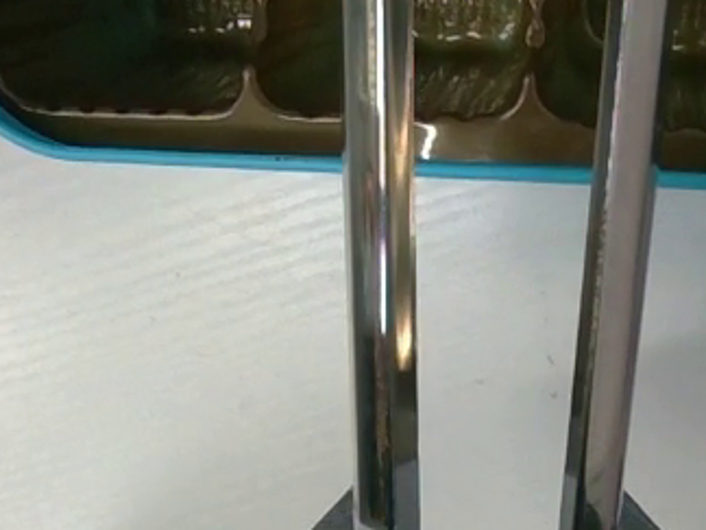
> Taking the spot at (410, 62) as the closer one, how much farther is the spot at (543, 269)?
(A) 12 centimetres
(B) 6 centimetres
(A)
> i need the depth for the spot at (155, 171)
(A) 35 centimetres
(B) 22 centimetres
(B)
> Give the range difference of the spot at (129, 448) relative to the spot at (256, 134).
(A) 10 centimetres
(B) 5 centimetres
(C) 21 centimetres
(A)
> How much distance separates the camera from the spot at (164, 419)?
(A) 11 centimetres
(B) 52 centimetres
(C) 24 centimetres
(C)
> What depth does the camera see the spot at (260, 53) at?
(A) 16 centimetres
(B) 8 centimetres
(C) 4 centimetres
(A)
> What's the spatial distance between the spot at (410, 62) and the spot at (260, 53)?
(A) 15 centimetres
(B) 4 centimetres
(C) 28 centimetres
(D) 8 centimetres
(D)
